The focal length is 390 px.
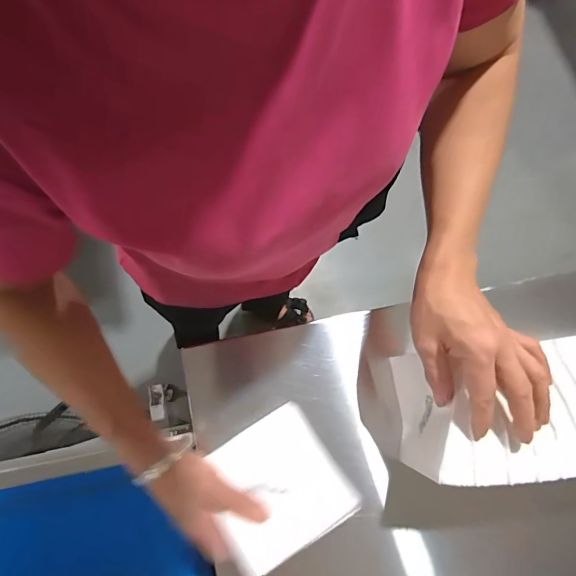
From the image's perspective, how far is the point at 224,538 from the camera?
0.345 meters

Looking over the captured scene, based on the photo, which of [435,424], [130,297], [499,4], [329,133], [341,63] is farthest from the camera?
[130,297]

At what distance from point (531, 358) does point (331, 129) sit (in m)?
0.256

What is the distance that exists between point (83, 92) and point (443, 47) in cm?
21.1

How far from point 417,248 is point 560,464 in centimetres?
104.5

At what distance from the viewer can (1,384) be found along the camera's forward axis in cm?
123.5

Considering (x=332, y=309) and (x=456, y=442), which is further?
(x=332, y=309)

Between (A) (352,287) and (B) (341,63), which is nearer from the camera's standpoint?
(B) (341,63)

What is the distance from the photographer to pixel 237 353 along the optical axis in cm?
93.7

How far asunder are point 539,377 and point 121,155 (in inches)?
13.96

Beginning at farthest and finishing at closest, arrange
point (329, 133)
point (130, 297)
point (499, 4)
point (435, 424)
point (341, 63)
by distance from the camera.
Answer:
point (130, 297) > point (435, 424) > point (499, 4) > point (329, 133) > point (341, 63)

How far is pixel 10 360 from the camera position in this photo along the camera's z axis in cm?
127.2

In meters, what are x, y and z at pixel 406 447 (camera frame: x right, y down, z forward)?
(0.127, 0.173, 0.436)

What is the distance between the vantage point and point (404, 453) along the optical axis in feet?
1.428

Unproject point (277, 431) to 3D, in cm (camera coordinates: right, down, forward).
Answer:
(-1.2, 15.0, 40.6)

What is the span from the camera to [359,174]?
0.261 m

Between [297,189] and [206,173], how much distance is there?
0.060 meters

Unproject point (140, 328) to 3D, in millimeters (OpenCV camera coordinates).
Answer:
(-492, 134, 1262)

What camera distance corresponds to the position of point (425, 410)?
1.335ft

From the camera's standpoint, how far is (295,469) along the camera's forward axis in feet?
1.270

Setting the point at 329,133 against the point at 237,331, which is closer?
the point at 329,133

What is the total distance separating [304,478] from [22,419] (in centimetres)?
111.4

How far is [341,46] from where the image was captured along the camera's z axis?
0.655 feet
